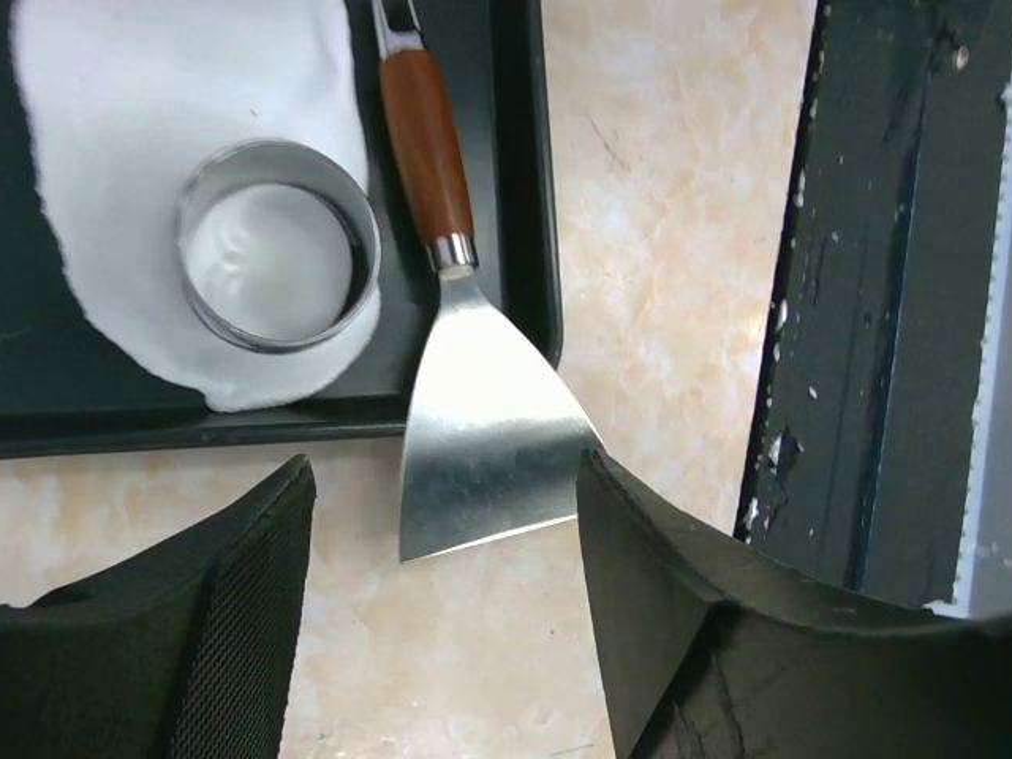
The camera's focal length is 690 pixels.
Is pulling the brown wooden handle at (x=422, y=138) to the right in the photo a way to move it away from the white dough at (x=157, y=79)? yes
Could the gripper sweep through the whole right half of the photo and hit the white dough at (x=157, y=79)? no
